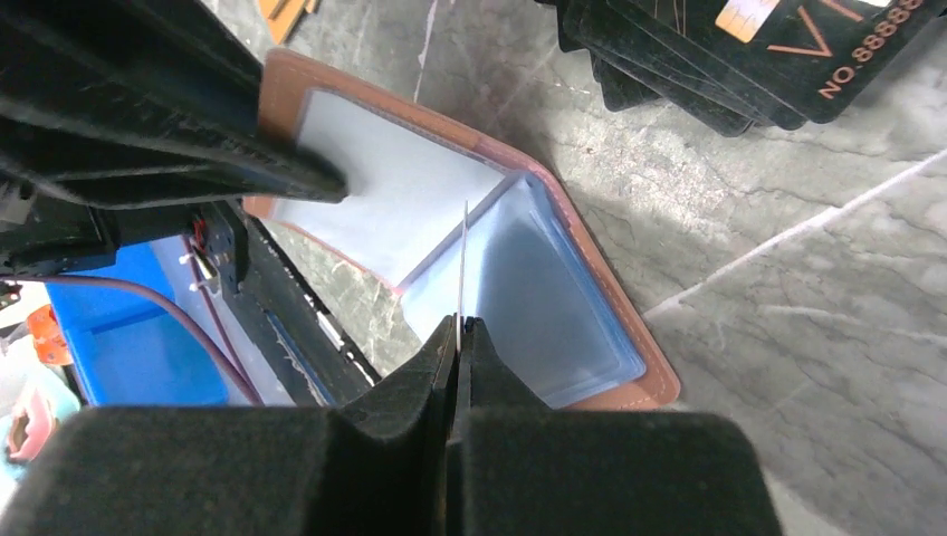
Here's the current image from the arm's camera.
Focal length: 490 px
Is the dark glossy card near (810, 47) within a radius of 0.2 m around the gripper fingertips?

Yes.

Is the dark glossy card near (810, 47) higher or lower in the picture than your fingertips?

Higher.

